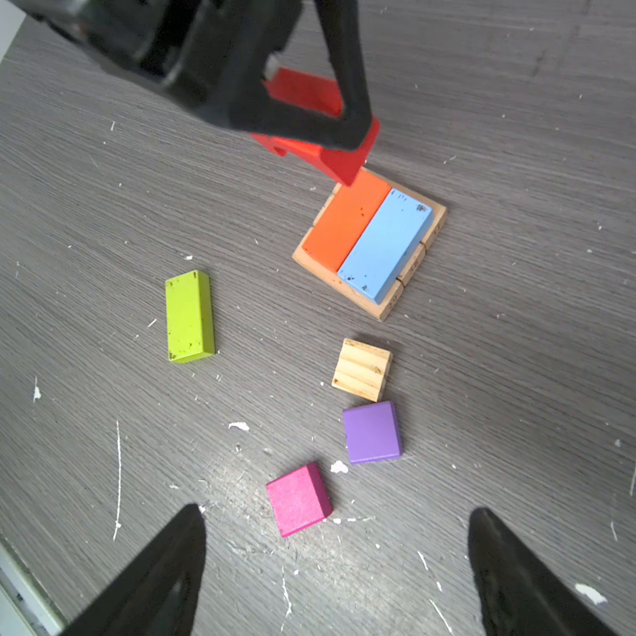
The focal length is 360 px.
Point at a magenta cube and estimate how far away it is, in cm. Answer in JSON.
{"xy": [298, 498], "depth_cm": 20.8}
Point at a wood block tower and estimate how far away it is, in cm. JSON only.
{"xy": [373, 243], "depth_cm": 21.2}
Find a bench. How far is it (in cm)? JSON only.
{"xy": [621, 330], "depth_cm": 19.0}
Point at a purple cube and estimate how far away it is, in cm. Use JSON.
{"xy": [373, 432], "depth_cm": 20.3}
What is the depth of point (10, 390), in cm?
32.3
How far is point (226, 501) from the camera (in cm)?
23.7
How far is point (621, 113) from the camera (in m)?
0.212
